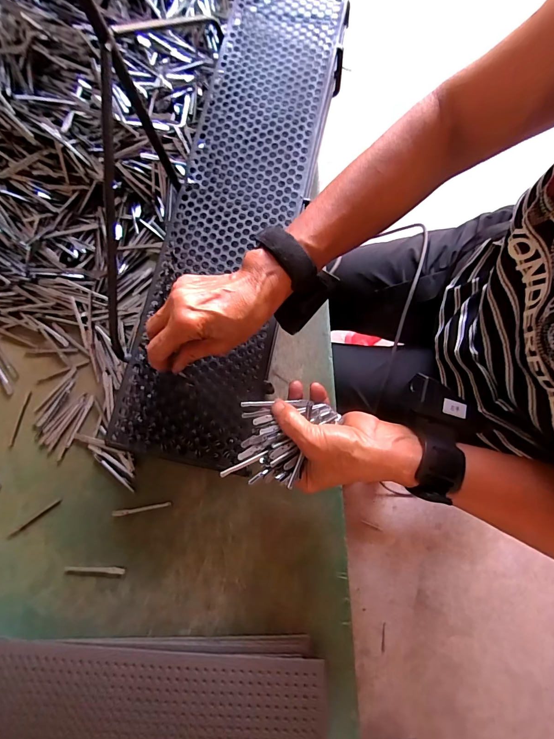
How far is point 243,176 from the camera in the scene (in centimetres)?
40.7

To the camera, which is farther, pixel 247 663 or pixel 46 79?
pixel 46 79

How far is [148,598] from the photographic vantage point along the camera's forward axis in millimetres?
394

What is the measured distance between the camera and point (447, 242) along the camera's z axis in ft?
1.538

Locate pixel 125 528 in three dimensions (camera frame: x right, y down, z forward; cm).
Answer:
(-17.0, 18.0, 40.7)

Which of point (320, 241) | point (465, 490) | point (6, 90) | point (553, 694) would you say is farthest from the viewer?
point (553, 694)

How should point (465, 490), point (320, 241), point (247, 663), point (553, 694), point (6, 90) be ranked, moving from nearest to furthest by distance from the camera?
point (465, 490) → point (320, 241) → point (247, 663) → point (6, 90) → point (553, 694)

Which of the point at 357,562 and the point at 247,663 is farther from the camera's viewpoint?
the point at 357,562

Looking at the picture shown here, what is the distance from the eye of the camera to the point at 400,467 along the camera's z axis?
0.877ft

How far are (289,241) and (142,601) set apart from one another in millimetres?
408

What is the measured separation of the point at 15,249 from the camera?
0.460m

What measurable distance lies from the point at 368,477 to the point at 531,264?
210 millimetres

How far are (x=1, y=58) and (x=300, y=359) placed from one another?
48.3 centimetres

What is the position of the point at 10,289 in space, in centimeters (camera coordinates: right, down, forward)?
(-33.4, -10.1, 45.8)

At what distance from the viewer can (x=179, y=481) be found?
41.2 cm

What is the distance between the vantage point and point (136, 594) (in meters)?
0.395

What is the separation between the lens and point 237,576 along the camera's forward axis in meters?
0.387

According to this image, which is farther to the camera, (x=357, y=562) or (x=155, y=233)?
(x=357, y=562)

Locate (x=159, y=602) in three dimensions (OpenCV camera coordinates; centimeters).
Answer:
(-12.8, 25.6, 39.3)

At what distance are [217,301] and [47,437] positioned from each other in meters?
0.300

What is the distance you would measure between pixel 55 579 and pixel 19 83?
578mm

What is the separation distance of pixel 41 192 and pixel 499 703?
137.0cm

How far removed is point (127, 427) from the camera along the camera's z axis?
35.5 centimetres
